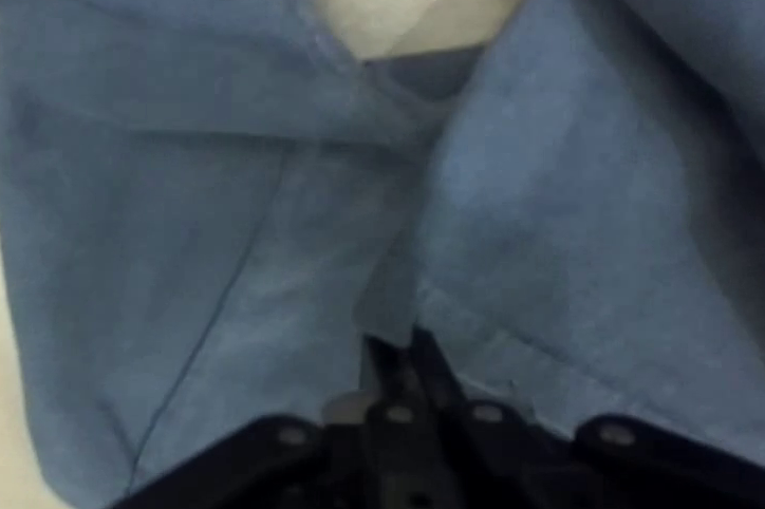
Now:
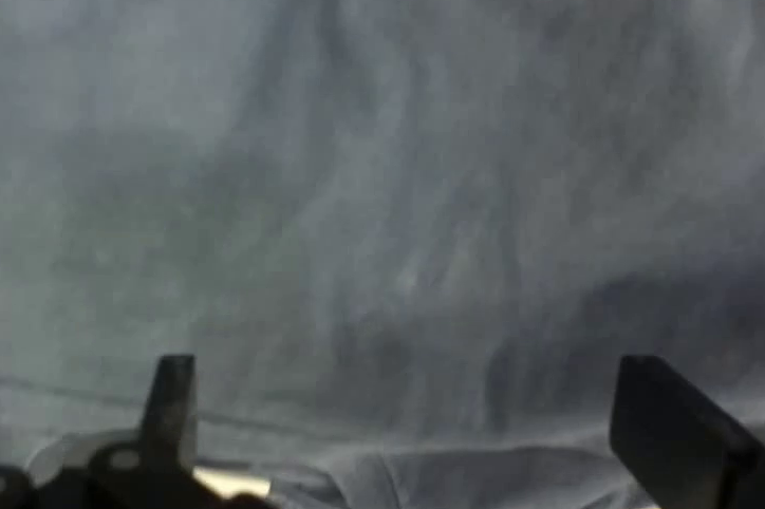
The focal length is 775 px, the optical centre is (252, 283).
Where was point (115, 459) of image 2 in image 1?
on the gripper
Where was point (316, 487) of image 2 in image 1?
out of view
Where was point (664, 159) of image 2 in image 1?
out of view
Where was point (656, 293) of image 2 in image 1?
out of view
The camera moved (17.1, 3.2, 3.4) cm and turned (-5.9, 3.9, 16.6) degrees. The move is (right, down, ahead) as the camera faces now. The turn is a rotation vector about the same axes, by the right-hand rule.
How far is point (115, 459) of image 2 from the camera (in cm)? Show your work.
Match in image 1: it moves with the camera, so can't triangulate
Depth ≈ 11.4 cm
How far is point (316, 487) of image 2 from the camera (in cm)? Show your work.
Match in image 1: out of view, so can't triangulate
Depth ≈ 29.2 cm
